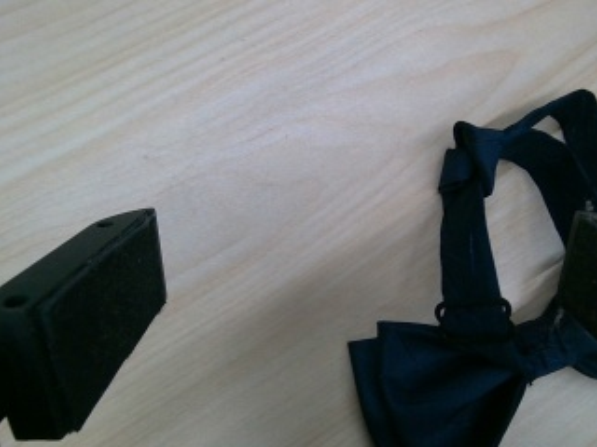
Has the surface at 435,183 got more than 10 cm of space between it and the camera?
Yep.
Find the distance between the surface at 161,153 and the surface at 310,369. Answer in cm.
Approximately 9 cm.
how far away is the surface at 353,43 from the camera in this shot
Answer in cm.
Approximately 16 cm.
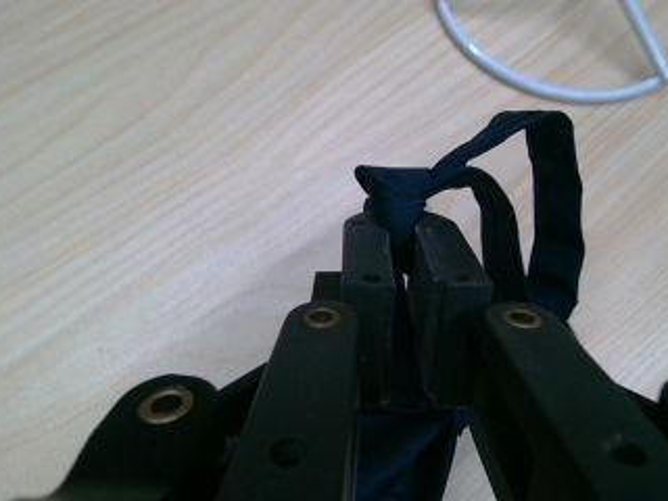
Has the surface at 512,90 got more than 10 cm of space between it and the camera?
Yep.
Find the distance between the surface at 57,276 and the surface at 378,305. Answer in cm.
Approximately 16 cm.
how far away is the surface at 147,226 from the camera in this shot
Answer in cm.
Approximately 19 cm.
